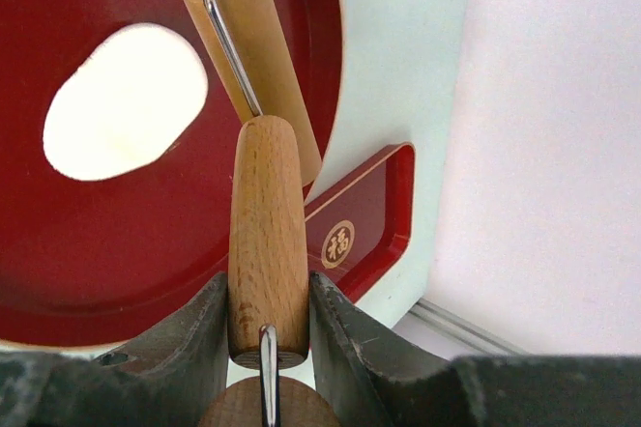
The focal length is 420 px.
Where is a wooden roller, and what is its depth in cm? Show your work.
Position in the image: (269, 251)
Endpoints: (230, 242), (305, 241)
Span in pixels = sqrt((305 - 230)^2 + (242 - 241)^2) = 75 px
Actual span: about 2.4 cm
Depth = focal length * actual span / span in pixels = 420 * 2.4 / 75 = 13.4 cm
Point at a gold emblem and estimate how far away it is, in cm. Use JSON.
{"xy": [340, 237], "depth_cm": 44.6}
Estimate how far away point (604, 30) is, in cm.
38.6
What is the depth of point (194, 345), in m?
0.08
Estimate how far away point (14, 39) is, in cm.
18.7
